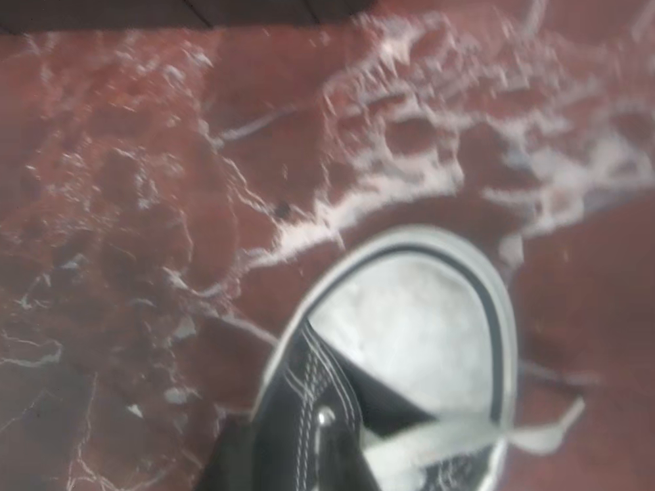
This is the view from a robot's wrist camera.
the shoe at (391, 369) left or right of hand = right
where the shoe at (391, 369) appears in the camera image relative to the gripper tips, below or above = above
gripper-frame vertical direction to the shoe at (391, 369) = down
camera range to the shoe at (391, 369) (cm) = 15.7
